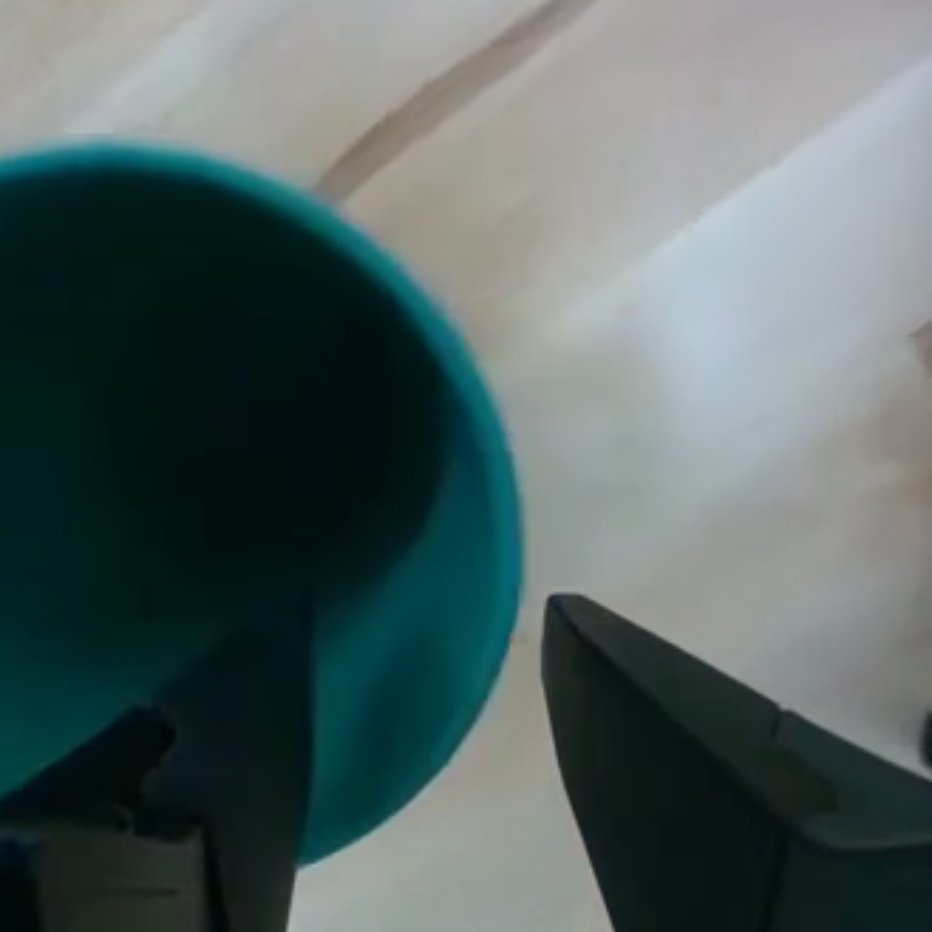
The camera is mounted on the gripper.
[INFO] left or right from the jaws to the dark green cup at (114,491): left
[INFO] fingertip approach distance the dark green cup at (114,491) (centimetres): 6.9
